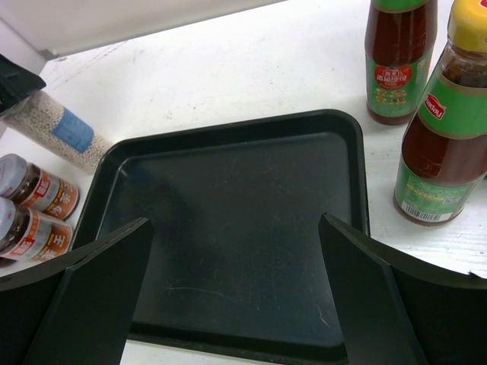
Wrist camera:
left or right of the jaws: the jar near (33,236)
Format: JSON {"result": "left"}
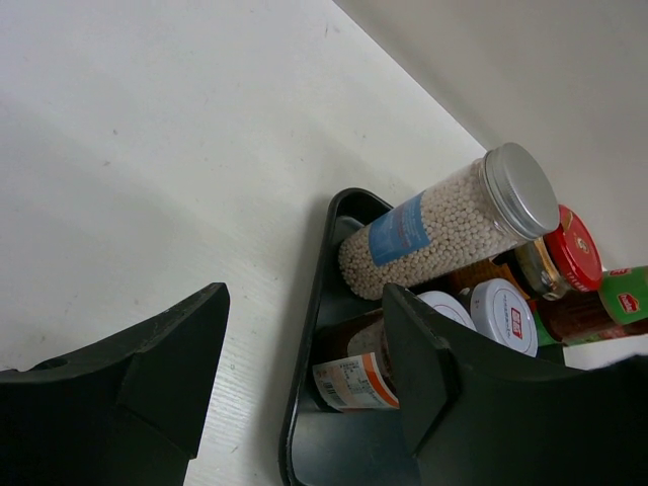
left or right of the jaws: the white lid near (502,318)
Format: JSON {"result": "right"}
